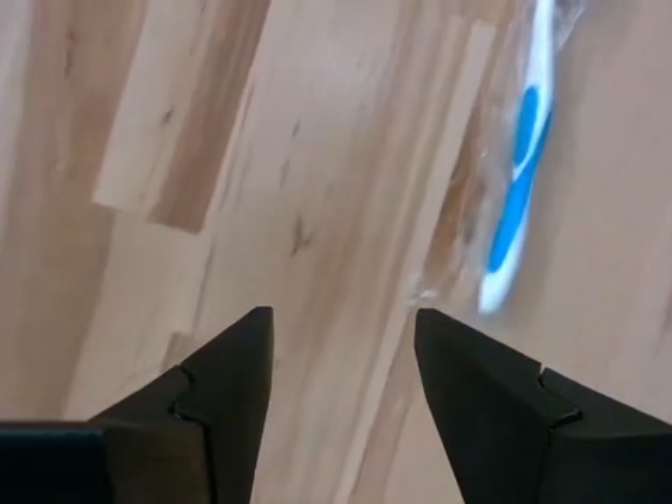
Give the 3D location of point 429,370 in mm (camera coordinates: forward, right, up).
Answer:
(97, 19, -25)

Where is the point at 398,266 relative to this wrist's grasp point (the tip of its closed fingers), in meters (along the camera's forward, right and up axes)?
(0.073, 0.022, 0.014)

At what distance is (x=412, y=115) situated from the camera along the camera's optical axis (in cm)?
18.1

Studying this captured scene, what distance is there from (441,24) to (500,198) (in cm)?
7.2

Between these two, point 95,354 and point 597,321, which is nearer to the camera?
point 95,354

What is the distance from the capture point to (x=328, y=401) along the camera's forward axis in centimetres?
18.3

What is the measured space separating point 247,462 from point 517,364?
50 mm

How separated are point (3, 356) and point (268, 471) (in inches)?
4.52

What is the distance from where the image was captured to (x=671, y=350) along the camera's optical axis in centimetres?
19.7

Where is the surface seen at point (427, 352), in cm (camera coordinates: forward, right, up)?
(9.8, 1.9, -2.1)

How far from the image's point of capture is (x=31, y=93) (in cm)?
16.5

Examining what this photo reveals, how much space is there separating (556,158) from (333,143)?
0.090m

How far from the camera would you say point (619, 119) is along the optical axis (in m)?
0.190

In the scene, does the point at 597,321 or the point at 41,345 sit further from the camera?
the point at 597,321

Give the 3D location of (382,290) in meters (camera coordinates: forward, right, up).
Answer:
(0.183, 0.018, -0.015)

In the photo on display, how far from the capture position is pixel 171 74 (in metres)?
0.170

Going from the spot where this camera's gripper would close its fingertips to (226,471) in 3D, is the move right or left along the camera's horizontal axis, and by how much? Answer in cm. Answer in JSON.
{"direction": "left", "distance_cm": 1.9}

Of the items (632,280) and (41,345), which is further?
(632,280)

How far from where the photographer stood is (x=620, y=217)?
0.192 metres

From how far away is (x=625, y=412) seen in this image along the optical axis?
64 mm

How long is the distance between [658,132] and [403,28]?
111 millimetres

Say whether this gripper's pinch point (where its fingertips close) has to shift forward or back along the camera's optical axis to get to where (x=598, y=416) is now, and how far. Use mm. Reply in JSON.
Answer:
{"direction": "back", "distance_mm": 48}

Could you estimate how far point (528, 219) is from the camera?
18.7 centimetres

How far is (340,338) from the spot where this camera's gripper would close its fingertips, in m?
0.074

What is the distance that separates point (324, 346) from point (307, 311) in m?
0.016
